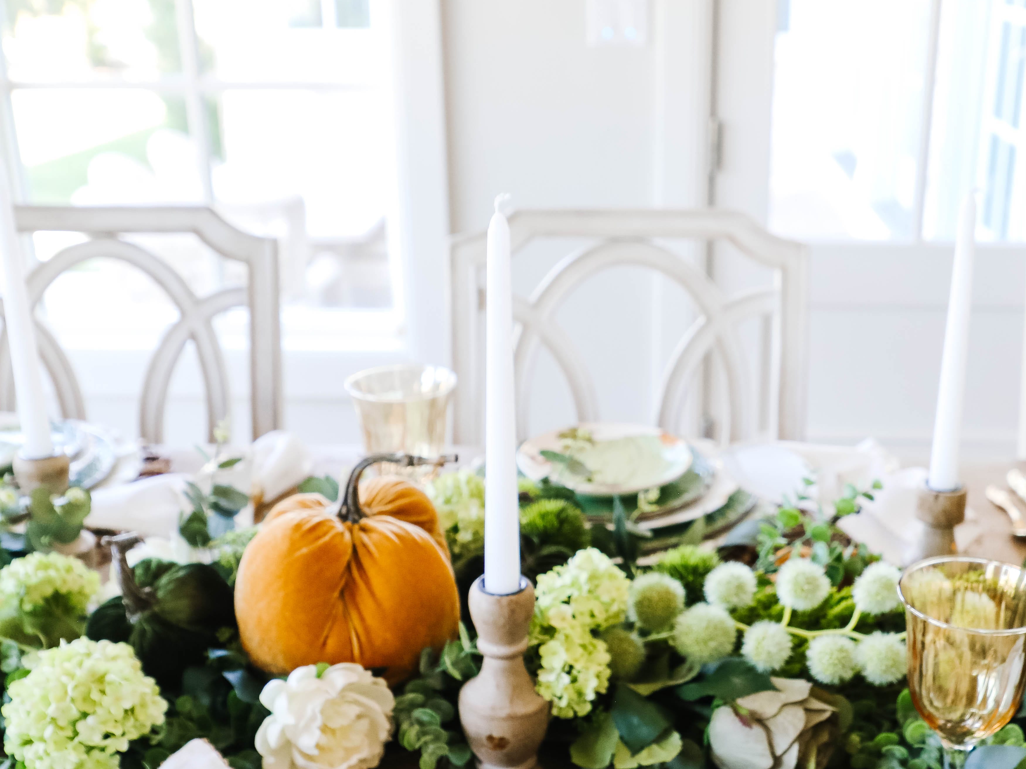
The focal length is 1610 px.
* **the white taper candle seen at x=503, y=422 measured length:** 248 mm.
